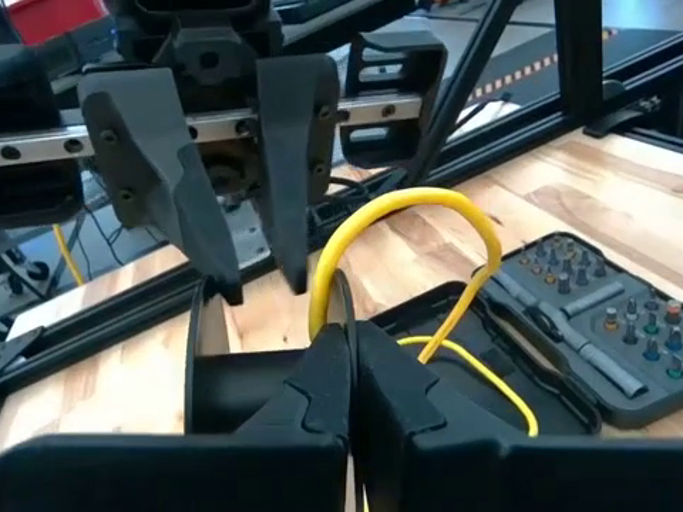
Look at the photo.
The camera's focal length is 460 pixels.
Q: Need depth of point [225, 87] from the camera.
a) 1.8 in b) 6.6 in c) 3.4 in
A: b) 6.6 in
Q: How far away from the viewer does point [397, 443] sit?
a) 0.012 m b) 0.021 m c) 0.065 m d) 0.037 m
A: c) 0.065 m
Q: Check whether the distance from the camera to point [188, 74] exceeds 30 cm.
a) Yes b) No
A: b) No
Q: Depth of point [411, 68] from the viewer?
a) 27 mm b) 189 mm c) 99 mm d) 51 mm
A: b) 189 mm
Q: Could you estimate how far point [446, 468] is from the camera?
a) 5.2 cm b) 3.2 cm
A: a) 5.2 cm
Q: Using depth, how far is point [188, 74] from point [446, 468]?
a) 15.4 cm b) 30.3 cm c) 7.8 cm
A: a) 15.4 cm
